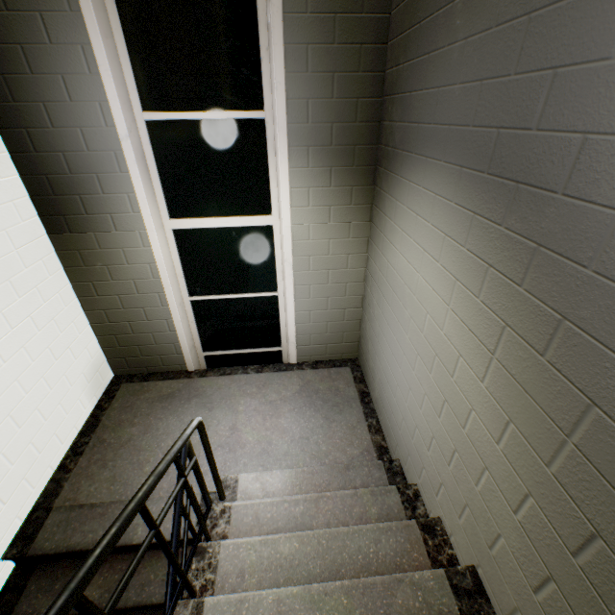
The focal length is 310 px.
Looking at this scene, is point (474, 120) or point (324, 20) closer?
point (474, 120)

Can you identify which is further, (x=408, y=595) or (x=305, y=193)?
(x=305, y=193)

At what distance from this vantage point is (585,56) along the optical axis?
0.86 m

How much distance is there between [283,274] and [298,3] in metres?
2.12

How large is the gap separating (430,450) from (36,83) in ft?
12.4

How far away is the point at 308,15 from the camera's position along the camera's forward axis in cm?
218

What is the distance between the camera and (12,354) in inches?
93.8

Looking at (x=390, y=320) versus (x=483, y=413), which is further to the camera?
(x=390, y=320)

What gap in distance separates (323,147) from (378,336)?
1.78 meters

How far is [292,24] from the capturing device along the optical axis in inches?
86.5

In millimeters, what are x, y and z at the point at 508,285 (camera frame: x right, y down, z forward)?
(790, -85, 1206)

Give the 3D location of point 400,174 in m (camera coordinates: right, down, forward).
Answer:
(0.67, -0.96, 2.21)

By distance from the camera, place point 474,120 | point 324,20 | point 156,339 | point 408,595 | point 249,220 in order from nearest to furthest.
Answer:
point 474,120
point 408,595
point 324,20
point 249,220
point 156,339

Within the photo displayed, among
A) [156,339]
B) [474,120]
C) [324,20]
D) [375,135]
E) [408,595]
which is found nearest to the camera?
[474,120]

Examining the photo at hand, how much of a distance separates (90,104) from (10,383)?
2.21m

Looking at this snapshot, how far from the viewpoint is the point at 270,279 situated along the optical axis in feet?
11.3

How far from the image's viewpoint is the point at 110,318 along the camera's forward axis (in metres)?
3.32

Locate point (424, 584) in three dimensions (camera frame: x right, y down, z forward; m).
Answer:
(0.57, 1.35, 1.50)

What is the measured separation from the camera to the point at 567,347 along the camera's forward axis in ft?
3.18

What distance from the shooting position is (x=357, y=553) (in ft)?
5.74

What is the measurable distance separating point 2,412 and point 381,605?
279cm

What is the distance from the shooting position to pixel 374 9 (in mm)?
2193

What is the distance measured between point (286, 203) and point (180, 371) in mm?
2409
